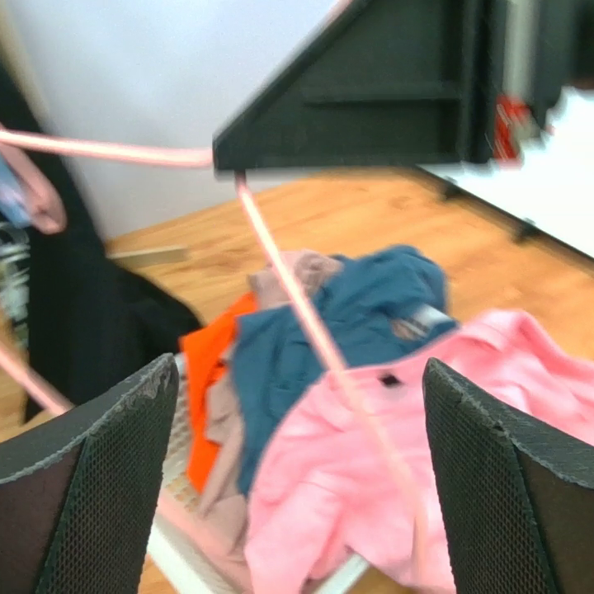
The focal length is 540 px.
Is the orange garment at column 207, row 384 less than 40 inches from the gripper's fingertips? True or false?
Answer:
true
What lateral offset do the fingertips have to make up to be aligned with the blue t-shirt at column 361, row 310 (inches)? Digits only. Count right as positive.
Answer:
2.4
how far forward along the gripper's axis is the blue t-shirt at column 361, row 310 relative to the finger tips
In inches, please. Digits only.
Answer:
10.7
